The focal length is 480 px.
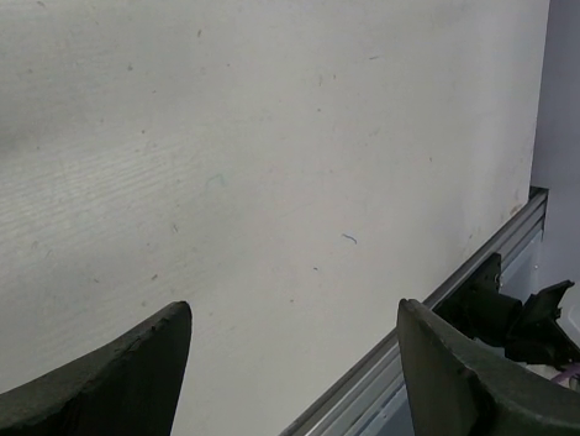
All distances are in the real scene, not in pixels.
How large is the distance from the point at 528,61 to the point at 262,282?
0.489 meters

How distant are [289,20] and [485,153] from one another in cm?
36.1

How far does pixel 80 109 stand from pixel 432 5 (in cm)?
31.8

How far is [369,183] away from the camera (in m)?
0.402

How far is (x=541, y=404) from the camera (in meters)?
0.067

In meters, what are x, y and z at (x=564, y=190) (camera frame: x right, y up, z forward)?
(0.444, 0.044, 0.747)

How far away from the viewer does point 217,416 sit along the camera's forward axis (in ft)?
1.096

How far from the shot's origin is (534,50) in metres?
0.606

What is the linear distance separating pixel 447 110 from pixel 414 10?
0.382 feet

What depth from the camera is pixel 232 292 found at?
1.040ft

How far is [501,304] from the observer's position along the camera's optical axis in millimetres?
555

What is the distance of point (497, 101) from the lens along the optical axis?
0.557 m

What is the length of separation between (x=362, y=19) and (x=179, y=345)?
0.955ft

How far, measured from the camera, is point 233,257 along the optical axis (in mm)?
311

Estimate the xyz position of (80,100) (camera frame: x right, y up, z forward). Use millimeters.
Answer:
(-94, 53, 223)

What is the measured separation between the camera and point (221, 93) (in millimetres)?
277

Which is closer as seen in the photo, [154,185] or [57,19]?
[57,19]

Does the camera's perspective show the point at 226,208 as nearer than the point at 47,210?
No

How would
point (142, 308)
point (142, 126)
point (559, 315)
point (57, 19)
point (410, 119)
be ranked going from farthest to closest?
point (559, 315), point (410, 119), point (142, 308), point (142, 126), point (57, 19)

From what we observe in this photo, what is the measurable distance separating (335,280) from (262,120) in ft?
0.520

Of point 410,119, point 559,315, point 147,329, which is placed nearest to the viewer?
point 147,329

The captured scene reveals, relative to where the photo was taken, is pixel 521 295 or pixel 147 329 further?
pixel 521 295

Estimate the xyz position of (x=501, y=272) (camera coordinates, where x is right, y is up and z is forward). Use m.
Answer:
(0.312, -0.080, 0.688)
